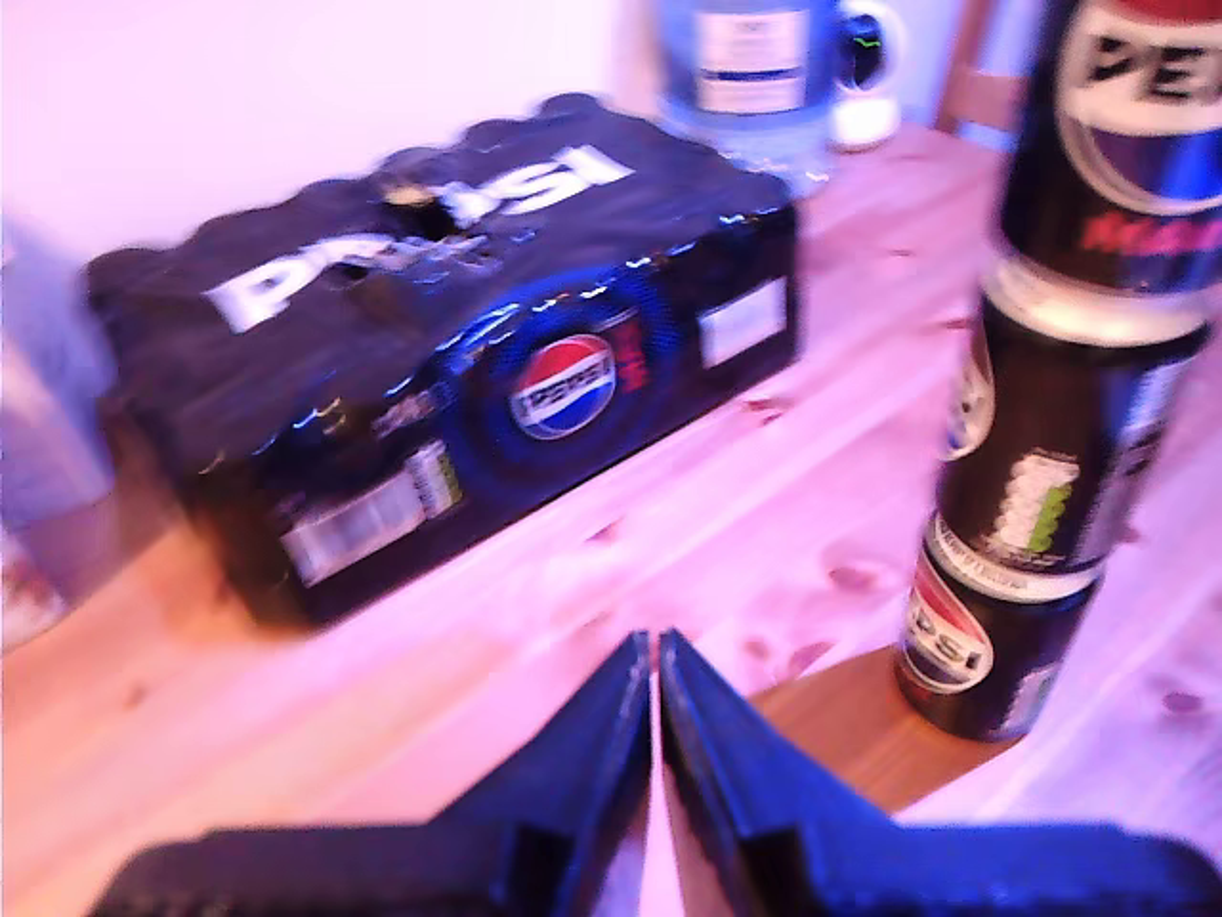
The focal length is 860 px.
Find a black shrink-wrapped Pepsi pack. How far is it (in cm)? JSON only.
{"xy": [375, 363], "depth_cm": 42.6}
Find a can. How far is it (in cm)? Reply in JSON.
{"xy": [1072, 383], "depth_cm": 24.6}
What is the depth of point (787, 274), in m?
0.543
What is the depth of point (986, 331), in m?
0.263
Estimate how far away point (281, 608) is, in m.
0.441
